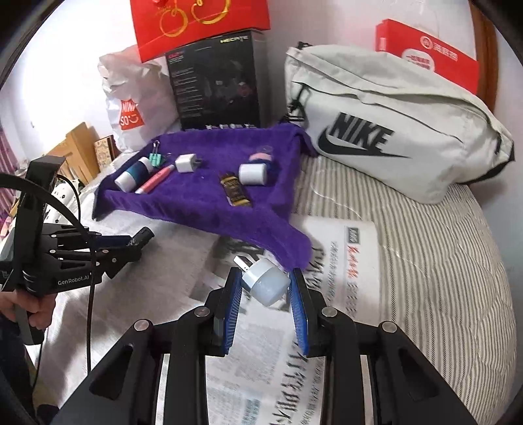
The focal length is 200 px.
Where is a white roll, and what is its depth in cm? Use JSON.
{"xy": [253, 174], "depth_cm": 25.4}
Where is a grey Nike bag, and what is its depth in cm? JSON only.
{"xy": [385, 117], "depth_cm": 19.9}
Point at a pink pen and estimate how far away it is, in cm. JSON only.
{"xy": [160, 176], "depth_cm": 30.5}
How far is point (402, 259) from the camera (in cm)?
17.8
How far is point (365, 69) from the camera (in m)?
0.21
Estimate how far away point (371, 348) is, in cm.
6.1
